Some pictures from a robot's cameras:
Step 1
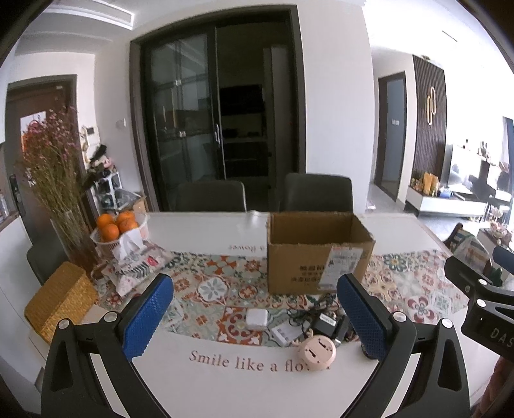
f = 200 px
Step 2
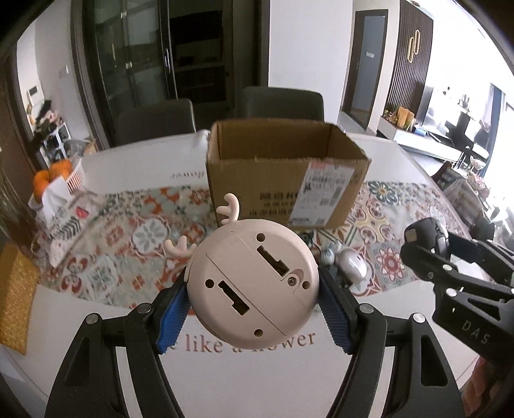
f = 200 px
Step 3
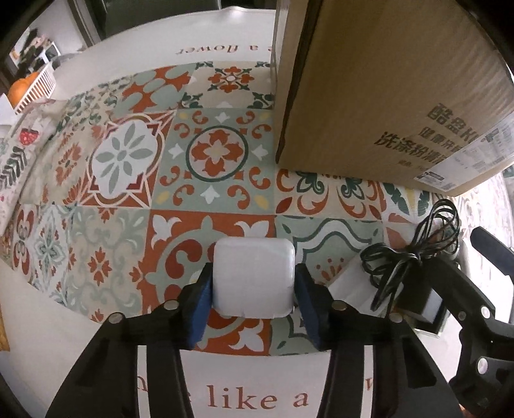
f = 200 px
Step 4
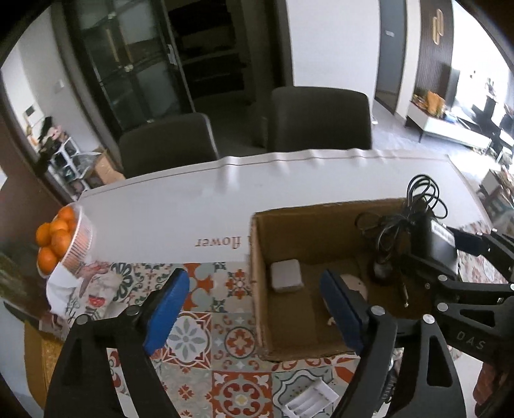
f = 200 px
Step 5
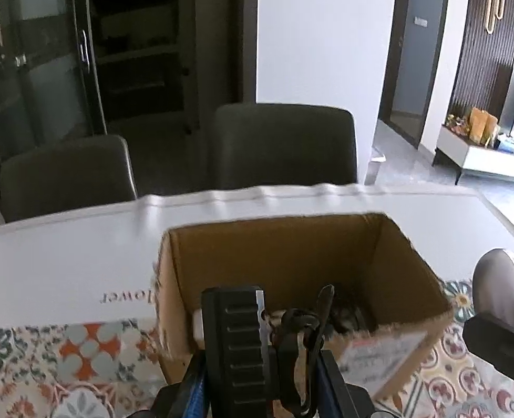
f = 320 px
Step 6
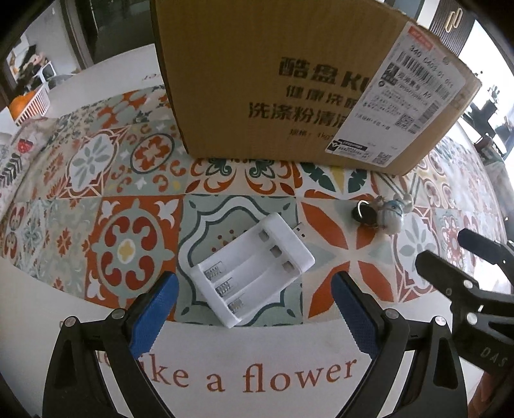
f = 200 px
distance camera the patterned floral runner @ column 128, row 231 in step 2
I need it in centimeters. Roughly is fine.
35 centimeters

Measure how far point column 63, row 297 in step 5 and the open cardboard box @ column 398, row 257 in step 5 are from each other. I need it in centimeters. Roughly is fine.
47 centimeters

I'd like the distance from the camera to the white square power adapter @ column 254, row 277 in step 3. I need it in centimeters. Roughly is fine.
10 centimeters

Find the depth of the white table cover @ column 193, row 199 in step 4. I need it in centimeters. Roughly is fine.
45 centimeters

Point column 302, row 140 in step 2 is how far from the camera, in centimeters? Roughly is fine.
36 centimeters

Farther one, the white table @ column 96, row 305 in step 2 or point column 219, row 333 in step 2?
the white table @ column 96, row 305 in step 2

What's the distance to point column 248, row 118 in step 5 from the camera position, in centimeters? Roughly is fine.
78 centimeters

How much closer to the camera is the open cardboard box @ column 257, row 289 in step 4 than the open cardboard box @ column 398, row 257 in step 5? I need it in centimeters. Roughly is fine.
14 centimeters

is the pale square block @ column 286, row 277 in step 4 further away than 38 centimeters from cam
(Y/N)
N

